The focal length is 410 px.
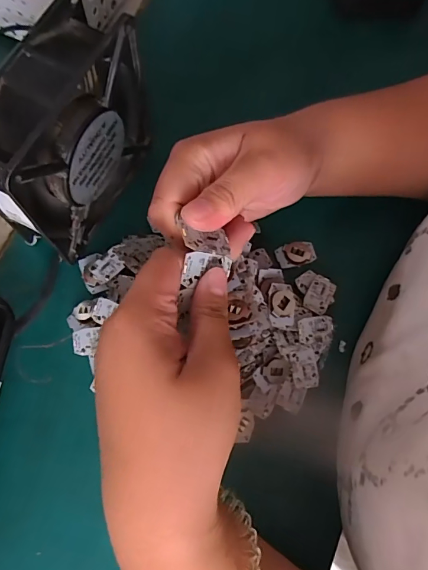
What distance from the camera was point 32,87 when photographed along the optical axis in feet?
0.694

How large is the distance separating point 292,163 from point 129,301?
115 millimetres

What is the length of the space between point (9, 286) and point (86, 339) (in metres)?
0.073

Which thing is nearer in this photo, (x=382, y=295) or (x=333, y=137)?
(x=333, y=137)

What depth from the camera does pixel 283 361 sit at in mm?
277

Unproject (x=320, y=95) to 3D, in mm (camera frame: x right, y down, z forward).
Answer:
(116, -207, 467)

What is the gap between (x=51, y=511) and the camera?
26.0 cm

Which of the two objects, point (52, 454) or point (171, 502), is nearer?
point (171, 502)

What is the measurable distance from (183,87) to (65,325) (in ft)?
1.001

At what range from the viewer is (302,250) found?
0.314m

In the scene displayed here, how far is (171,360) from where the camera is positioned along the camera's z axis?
16.2 cm

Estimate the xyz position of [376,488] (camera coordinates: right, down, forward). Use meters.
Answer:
(0.080, 0.101, 0.195)

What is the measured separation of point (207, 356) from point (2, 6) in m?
0.337

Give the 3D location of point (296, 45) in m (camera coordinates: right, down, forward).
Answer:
(0.080, -0.233, 0.419)

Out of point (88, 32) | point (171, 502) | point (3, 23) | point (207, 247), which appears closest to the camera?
point (171, 502)

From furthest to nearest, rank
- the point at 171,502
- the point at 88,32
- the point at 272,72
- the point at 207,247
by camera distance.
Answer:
the point at 272,72 > the point at 88,32 > the point at 207,247 > the point at 171,502

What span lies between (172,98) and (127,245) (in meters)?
0.245

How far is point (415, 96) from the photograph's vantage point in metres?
0.279

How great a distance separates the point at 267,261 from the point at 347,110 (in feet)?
0.361

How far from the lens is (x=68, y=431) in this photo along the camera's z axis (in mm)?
277

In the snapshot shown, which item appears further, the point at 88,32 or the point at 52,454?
the point at 52,454

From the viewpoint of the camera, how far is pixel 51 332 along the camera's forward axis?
292 mm

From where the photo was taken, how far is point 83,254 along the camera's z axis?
0.307 metres
